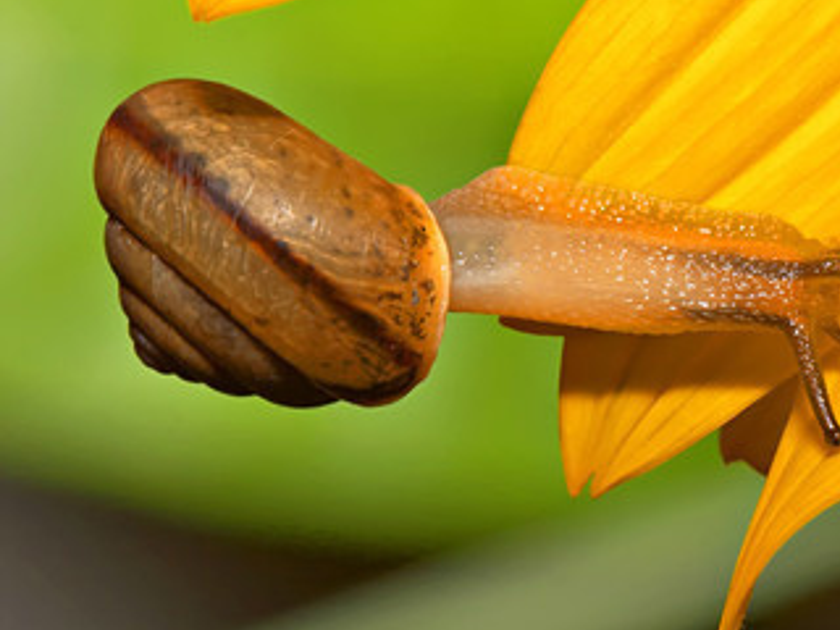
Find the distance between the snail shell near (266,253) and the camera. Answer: approx. 4.7 inches
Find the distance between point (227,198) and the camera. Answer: approx. 4.7 inches
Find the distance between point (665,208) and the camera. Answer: approx. 4.8 inches
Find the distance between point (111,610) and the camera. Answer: approx. 6.1 inches
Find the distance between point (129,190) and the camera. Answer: approx. 4.7 inches
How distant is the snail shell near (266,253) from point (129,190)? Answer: approx. 0.2 inches
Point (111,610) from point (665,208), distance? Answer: approx. 1.9 inches
